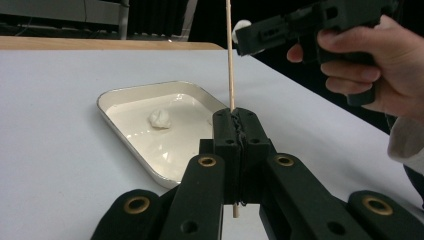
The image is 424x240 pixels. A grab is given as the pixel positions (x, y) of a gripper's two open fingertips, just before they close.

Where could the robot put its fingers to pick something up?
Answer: [[139, 119], [179, 127]]

